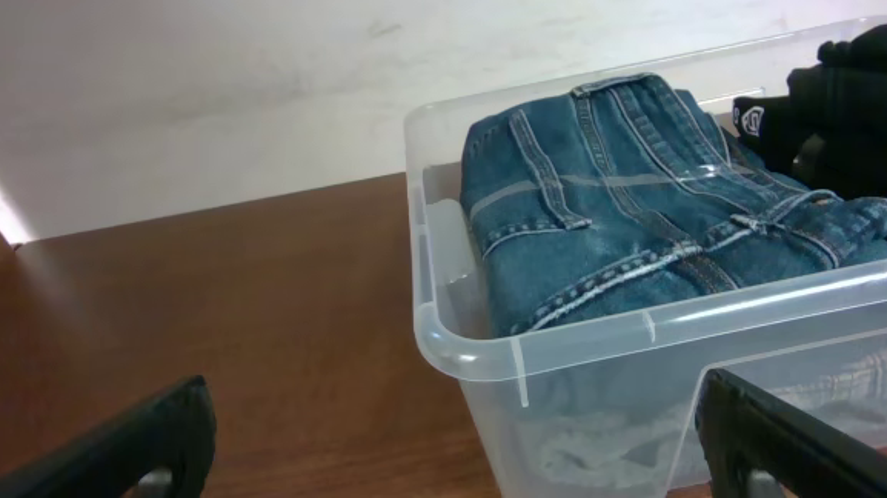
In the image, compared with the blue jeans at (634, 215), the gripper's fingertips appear lower.
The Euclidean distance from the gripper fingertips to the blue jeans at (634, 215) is 0.192 metres.
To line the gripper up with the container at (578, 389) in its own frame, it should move 0.051 metres right and 0.083 metres down.
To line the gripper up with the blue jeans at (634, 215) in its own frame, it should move 0.091 metres right and 0.039 metres down.
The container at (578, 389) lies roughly 0.131 metres from the fingertips.
